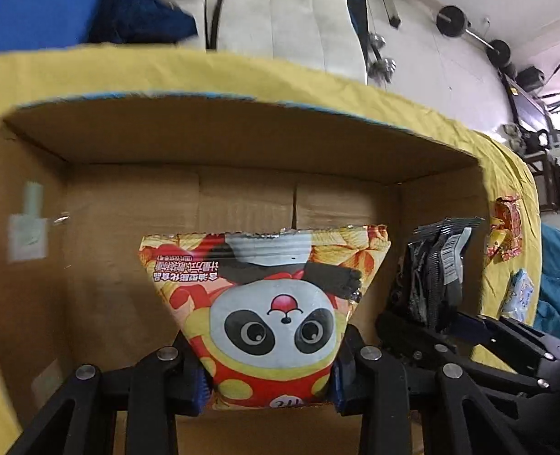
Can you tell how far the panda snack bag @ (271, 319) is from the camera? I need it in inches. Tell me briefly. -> Close to 3.0 in.
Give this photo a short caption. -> Robot gripper with a snack packet above a box
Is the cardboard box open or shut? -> Open at the top
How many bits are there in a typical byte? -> Eight
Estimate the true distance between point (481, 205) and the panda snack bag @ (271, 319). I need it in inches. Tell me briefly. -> Just about 7.9 in.
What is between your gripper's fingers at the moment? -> A shiny packet with a cartoon panda
